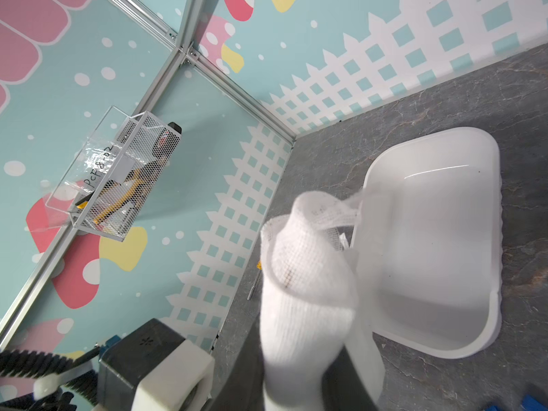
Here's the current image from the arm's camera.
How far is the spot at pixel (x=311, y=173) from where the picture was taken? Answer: 62.6 cm
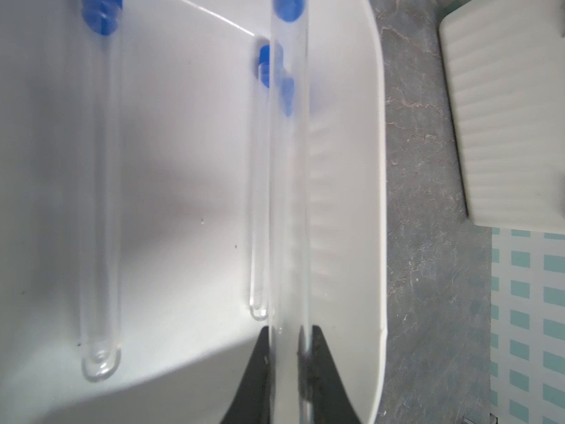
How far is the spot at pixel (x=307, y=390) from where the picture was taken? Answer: 7.1 cm
